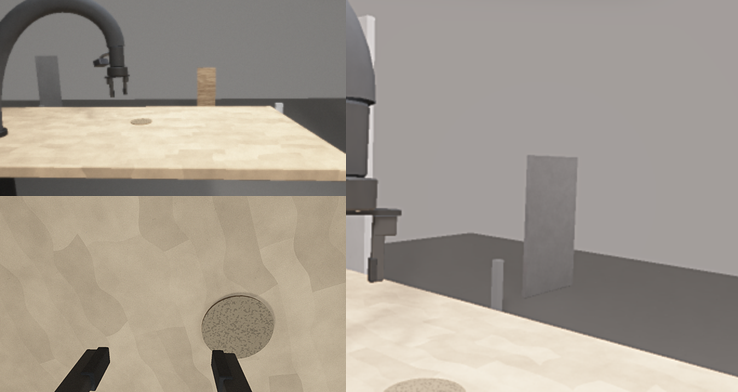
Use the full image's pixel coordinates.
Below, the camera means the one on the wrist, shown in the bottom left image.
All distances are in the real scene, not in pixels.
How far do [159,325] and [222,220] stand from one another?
0.140 metres

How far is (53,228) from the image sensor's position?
218 mm

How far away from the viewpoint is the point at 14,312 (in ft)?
0.844

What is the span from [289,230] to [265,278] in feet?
0.173

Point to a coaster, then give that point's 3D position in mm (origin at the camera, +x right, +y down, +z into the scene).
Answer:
(238,325), at (78, 38, 239)

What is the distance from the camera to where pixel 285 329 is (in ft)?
0.793

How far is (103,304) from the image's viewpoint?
0.245 metres

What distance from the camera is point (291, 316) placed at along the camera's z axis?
235mm

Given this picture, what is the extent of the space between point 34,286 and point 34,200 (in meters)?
0.097

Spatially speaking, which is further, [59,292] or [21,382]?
[21,382]

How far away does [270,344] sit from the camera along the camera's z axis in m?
0.250

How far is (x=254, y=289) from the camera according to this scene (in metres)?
0.227

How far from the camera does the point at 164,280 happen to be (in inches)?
9.06

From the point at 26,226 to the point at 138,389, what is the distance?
248 millimetres

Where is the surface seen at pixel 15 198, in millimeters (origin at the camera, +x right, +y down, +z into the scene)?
(-165, -100, 210)

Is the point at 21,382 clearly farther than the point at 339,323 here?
Yes

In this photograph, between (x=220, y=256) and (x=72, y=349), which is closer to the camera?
(x=220, y=256)

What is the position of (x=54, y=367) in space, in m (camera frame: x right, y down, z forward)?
(-0.168, 0.104, 0.284)
